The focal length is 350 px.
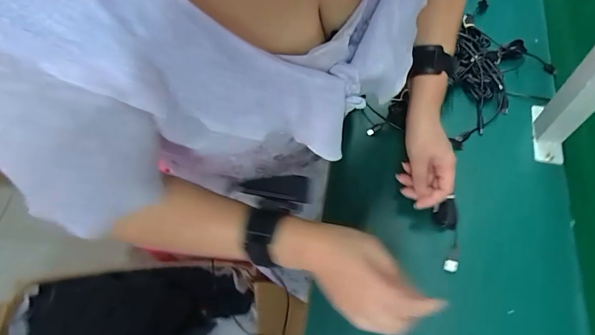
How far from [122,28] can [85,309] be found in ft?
3.221

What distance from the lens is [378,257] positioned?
1.064 feet

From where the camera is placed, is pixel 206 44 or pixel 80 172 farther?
pixel 80 172

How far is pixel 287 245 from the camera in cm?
33.6

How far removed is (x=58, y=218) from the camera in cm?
28.5

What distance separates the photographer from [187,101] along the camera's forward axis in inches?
9.09

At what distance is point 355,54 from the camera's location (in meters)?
0.297

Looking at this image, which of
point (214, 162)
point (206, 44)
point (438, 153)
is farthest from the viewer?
point (214, 162)

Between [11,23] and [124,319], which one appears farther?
[124,319]

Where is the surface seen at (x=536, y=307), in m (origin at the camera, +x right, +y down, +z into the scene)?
(0.327, 0.191, 0.448)

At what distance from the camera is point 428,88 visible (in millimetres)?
416

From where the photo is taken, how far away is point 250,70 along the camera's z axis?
231 millimetres

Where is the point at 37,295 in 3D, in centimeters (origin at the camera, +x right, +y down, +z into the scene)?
(-63.8, 31.9, 95.5)

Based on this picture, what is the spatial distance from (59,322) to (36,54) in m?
0.987

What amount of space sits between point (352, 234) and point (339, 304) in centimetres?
6.4

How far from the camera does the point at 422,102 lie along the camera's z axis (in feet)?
1.372

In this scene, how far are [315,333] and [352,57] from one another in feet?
1.255

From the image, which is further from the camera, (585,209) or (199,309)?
(199,309)

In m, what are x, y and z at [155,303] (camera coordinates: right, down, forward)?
(-0.321, 0.314, 0.854)

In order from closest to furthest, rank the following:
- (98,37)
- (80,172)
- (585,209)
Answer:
(98,37)
(80,172)
(585,209)

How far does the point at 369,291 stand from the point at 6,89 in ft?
0.919

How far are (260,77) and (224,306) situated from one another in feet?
2.526

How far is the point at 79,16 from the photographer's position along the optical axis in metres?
0.160
